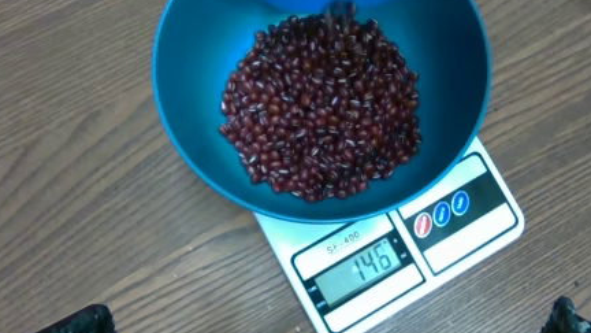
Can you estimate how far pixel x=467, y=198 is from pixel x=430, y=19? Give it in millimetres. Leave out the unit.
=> 114
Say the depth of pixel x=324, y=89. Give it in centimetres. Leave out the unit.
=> 25.8
